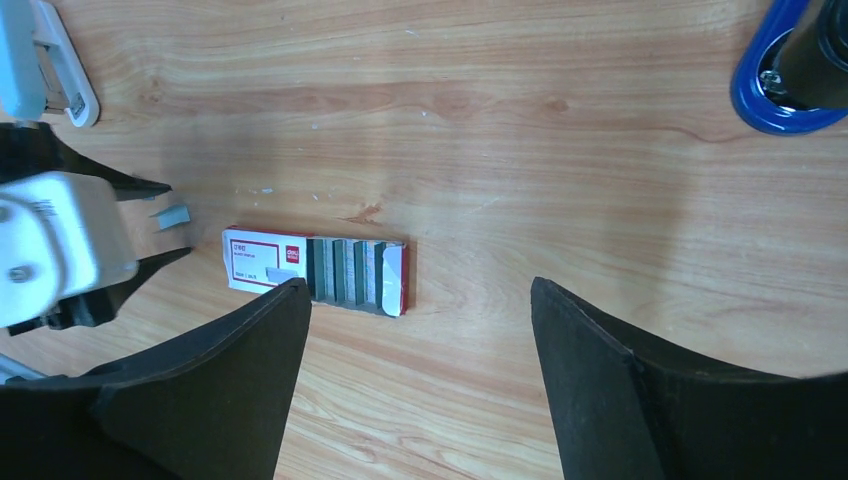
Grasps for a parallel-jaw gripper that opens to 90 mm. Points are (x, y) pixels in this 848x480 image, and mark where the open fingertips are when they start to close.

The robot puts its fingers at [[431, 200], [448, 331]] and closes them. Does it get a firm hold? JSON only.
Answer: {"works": false, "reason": "misses"}

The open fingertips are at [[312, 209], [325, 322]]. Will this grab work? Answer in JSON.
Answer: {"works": true}

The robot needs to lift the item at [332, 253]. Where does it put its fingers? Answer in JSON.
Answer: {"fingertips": [[311, 215], [314, 313]]}

